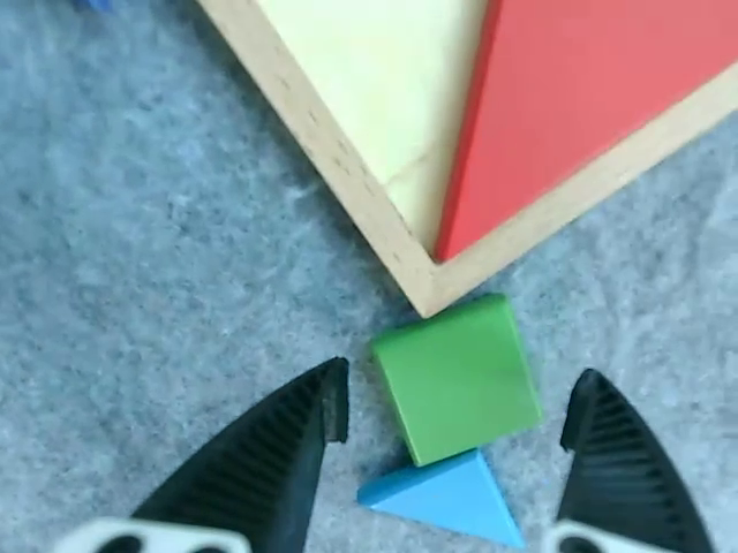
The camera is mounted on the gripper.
Prompt: After a horizontal flip of the image, would the light blue triangle at (452, 494) sit on the right side of the red triangle at (572, 74)?
Response: Yes

Prompt: Which of the two gets the smaller horizontal pixel coordinate, the green square or the red triangle at (572, 74)?
Response: The green square

